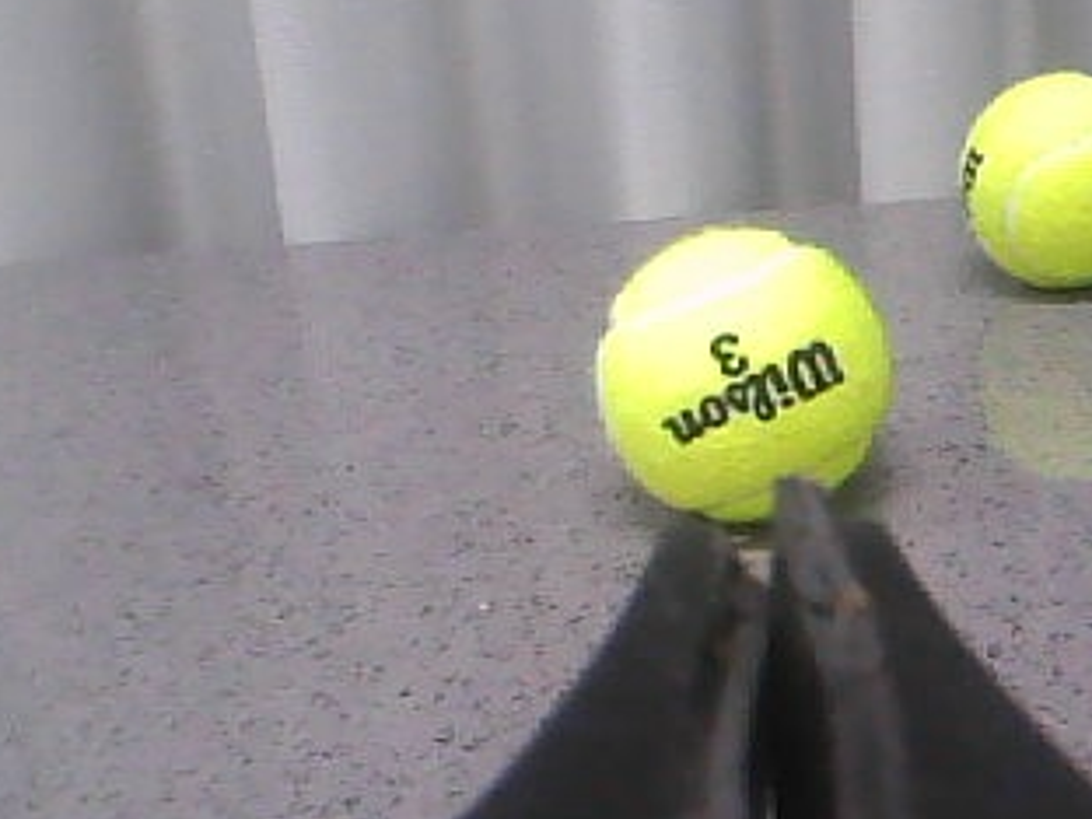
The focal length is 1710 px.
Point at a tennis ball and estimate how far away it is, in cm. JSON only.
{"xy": [747, 348], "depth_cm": 37.3}
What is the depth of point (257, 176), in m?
0.687
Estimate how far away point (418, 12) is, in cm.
67.1
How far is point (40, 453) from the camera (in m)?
0.483
